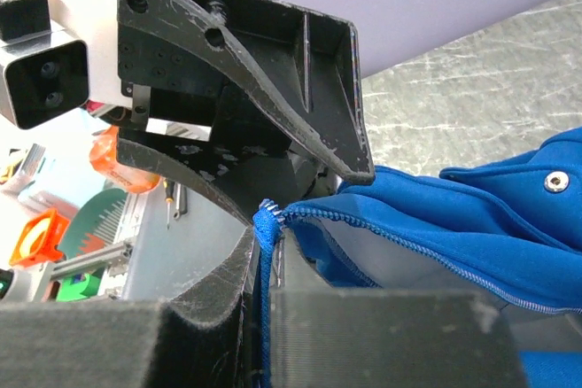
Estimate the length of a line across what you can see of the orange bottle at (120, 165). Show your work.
Real size ≈ 16.2 cm
Opposite edges: (96, 137), (143, 192)
Apparent size = √((143 - 96)² + (192 - 137)²) = 72 px
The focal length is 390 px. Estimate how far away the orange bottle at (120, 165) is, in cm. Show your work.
Distance from the camera = focal length × real size / apparent size = 390 × 16.2 / 72 = 87.8 cm
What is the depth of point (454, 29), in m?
0.680
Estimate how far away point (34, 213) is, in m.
2.492
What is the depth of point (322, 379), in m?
0.029
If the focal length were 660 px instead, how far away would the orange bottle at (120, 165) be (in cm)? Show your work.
Distance from the camera = focal length × real size / apparent size = 660 × 16.2 / 72 = 148.5 cm
